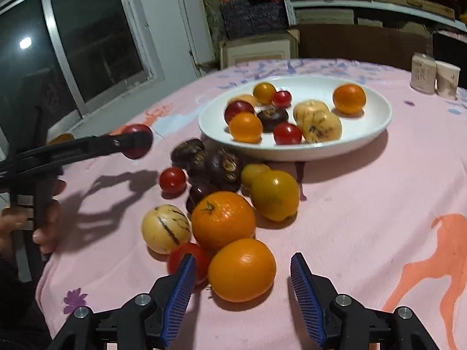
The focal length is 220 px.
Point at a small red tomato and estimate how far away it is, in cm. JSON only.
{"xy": [287, 134], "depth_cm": 20.9}
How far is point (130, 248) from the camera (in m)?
0.18
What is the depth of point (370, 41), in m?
0.87
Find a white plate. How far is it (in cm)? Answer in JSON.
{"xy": [313, 89], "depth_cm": 33.4}
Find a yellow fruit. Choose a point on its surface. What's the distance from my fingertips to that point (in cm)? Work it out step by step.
Where the fingertips would meet: pixel (246, 263), depth: about 12.9 cm
Yellow fruit: pixel (275, 193), depth: about 15.3 cm
Forward = object depth - fingertip depth = 15.3 - 12.9 = 2.4 cm
Right of the fingertips: about 2.1 cm
Down from the fingertips: about -4.3 cm
Straight-line distance = sqrt(forward^2 + right^2 + down^2) = sqrt(2.4^2 + 2.1^2 + (-4.3)^2) = 5.4 cm
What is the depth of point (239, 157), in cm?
21.0
